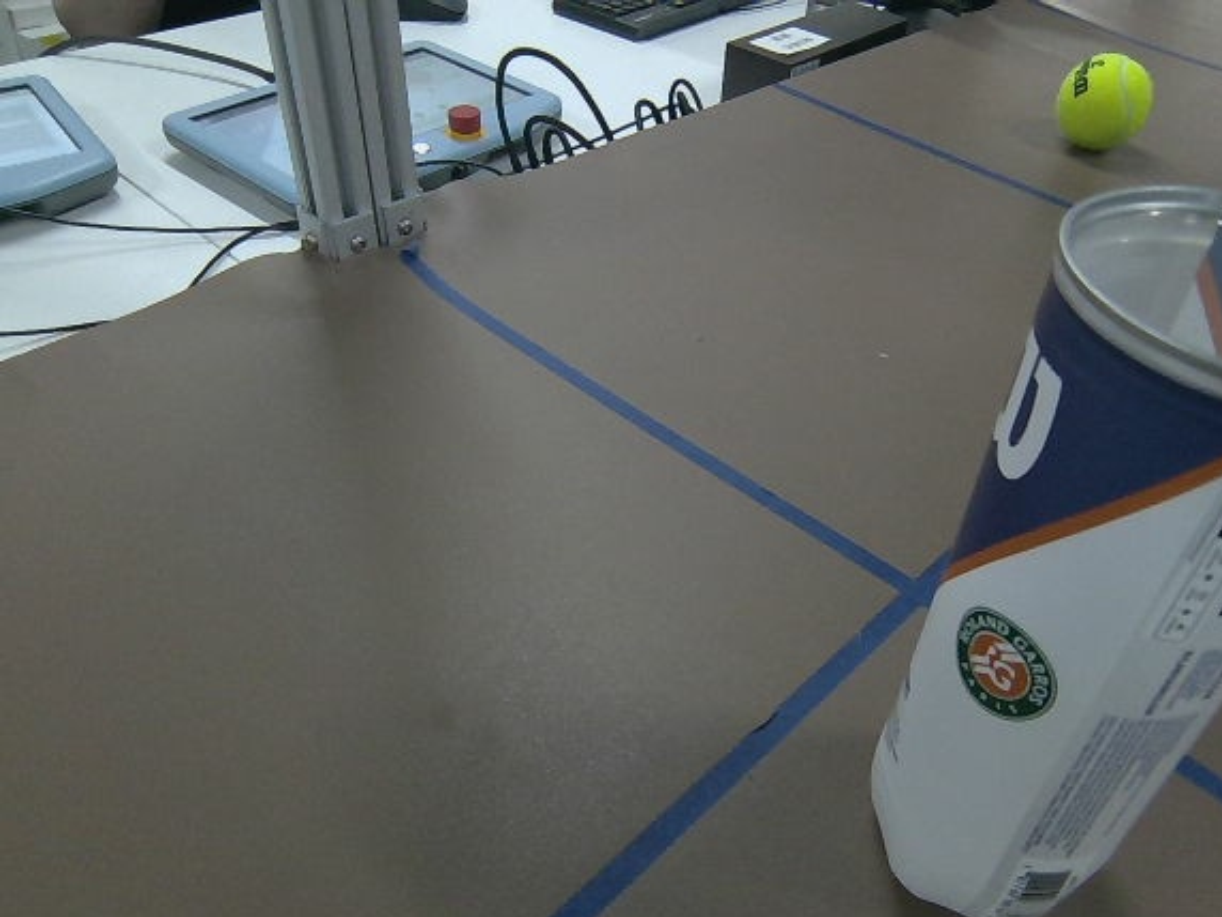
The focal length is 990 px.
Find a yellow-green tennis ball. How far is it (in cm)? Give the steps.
Location: (1107, 90)
Opposite edges: (1072, 70), (1136, 133)
Size in pixels = √((1136 − 1072)² + (133 − 70)²) = 90 px
Physical size ≈ 6.8 cm
Distance from the camera = focal length × physical size ÷ size in pixels = 990 × 6.8 ÷ 90 = 74.8 cm
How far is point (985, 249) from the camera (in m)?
0.643
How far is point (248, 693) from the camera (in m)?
0.356
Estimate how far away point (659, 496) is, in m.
0.448
